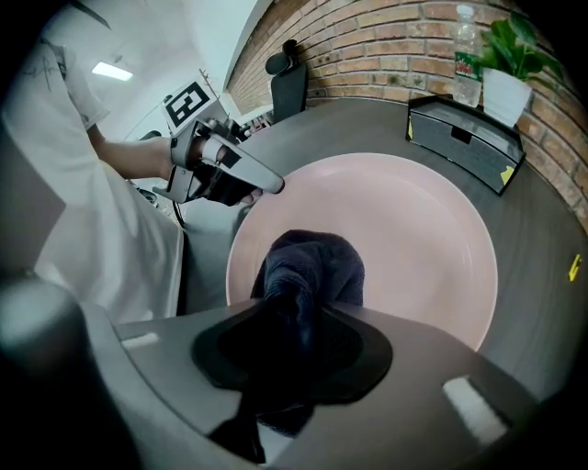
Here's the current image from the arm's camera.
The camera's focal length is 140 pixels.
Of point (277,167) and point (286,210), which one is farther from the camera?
Point (277,167).
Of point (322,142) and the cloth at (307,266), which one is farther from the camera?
Point (322,142).
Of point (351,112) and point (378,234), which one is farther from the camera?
Point (351,112).
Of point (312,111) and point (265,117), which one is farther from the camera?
Point (265,117).
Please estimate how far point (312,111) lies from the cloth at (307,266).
Approx. 25.7 inches.
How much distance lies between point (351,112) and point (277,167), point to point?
Approx. 13.6 inches.
